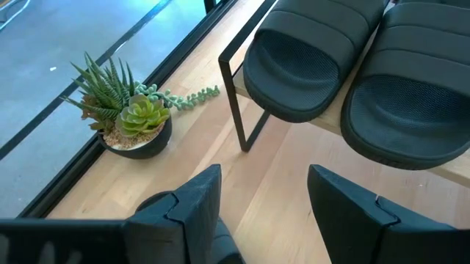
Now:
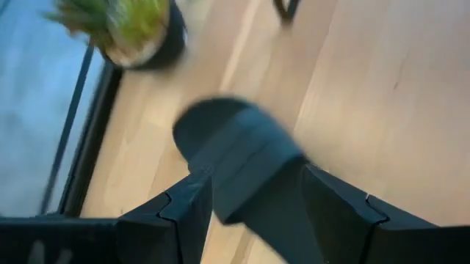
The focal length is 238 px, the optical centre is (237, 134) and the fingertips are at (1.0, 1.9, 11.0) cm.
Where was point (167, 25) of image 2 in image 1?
[160, 131]
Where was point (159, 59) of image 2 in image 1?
[145, 152]
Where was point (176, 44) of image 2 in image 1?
[160, 144]
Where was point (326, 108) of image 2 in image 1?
[262, 218]
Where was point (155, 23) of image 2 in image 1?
[152, 128]
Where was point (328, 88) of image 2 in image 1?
[267, 203]
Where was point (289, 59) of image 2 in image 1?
[242, 177]
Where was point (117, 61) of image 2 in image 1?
[110, 143]
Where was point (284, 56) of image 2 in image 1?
[238, 173]
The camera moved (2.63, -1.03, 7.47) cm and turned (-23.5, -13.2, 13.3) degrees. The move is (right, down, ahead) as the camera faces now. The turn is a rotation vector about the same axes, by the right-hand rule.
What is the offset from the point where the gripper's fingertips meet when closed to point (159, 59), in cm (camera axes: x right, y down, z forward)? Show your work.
In image 1: (145, 152)
Lens distortion: small
With the camera's turn undone = (145, 152) rotated by (23.5, 13.2, -13.3) degrees = (197, 68)
Shift in x = 197 - 159 = 38 px
Pixels from centre = 197 - 237 = -40 px
Depth = (focal length * move right - pixels from centre * move ahead) / shift = (238 * 2.63 - (-40) * 7.47) / 38 = (625.94 - (-298.8)) / 38 = 924.74 / 38 = 24.3 cm
Right of the camera = (x - centre x) * depth / focal length = (159 - 237) * 24.3 / 238 = -8.0 cm
Down from the camera = (y - centre y) * depth / focal length = (59 - 134) * 24.3 / 238 = -7.7 cm
Offset = (right, down, depth) - fingertips = (-8.0, -7.7, 24.3) - (1.0, 1.9, 11.0) = (-9.0, -9.6, 13.3) cm
Between the fingers? no
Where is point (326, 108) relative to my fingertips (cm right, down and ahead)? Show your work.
In image 1: (262, 218)
Lens distortion: small
With the camera's turn undone = (262, 218) rotated by (23.5, 13.2, -13.3) degrees = (325, 105)
Shift in y = 105 - 108 = -3 px, too small to triangulate
Depth by eye: about 22.7 cm
Right of the camera = (x - centre x) * depth / focal length = (326 - 237) * 22.7 / 238 = 8.5 cm
Down from the camera = (y - centre y) * depth / focal length = (108 - 134) * 22.7 / 238 = -2.5 cm
Offset = (right, down, depth) - fingertips = (8.5, -2.5, 22.7) - (1.0, 1.9, 11.0) = (7.5, -4.4, 11.7) cm
Between the fingers? no
